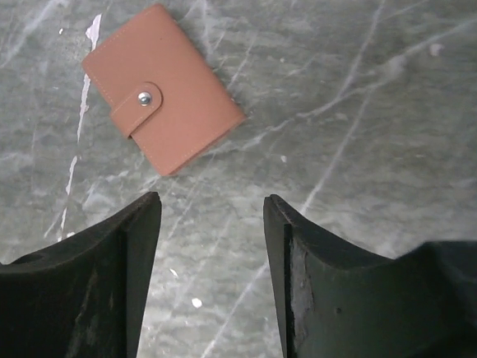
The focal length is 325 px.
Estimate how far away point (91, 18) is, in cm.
25.2
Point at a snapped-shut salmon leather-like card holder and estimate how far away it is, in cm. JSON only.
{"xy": [161, 123], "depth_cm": 22.9}
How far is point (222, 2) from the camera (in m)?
0.247
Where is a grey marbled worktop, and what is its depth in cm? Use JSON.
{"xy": [366, 89], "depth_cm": 24.4}
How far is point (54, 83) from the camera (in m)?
0.254
